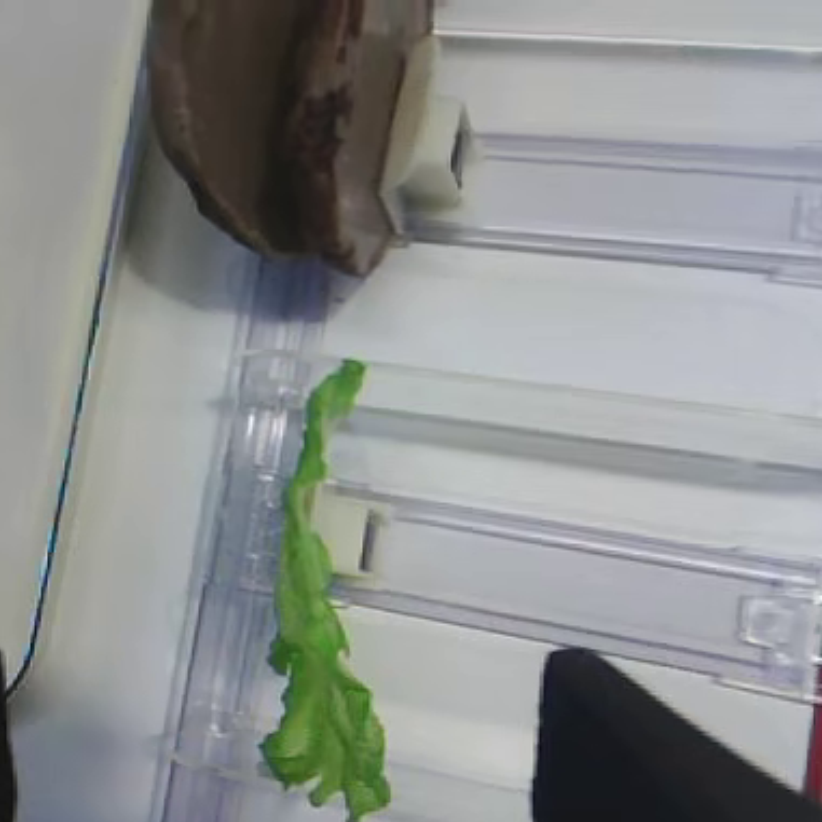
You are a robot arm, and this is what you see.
Tell the distance of the fingers tips to the lettuce leaf at (320, 626). Give it in centimeters. Use a full sentence.
=> From the fingertips, the distance to the lettuce leaf at (320, 626) comes to 9.3cm.
